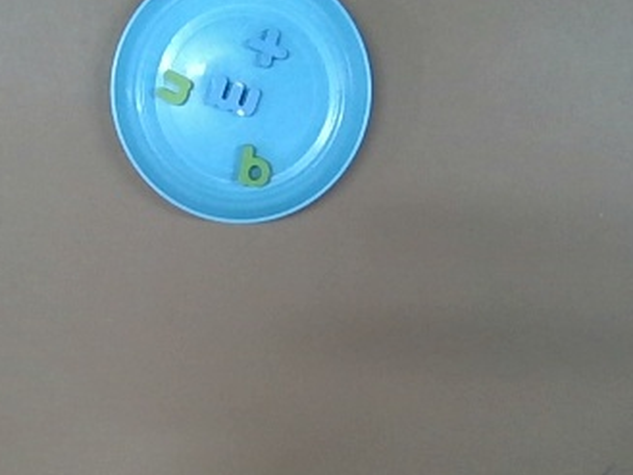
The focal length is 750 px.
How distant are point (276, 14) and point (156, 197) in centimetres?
17.2

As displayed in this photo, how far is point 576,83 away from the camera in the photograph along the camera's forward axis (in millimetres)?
623

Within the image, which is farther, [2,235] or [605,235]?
[605,235]

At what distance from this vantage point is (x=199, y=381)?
2.081 feet

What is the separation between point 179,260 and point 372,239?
161 mm

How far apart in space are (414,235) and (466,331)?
0.315 ft

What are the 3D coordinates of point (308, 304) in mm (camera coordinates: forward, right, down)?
(632, -8, 57)

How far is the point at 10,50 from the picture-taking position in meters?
0.57

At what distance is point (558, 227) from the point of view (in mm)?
642

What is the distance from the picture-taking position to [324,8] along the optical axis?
57.4 cm

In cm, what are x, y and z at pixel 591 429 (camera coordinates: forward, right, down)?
(67.5, 24.0, 17.0)

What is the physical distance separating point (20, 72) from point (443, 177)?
352 mm

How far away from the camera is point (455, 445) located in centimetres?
66.5

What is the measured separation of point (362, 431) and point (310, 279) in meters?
0.14

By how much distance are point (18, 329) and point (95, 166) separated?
15.6cm

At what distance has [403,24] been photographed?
601mm

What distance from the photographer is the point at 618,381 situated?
0.67 metres

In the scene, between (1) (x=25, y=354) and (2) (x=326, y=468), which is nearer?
(1) (x=25, y=354)

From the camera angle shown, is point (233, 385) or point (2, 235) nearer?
point (2, 235)

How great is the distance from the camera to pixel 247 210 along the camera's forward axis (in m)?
0.59

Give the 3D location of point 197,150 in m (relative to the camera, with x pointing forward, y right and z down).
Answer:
(0.596, -0.096, -0.069)
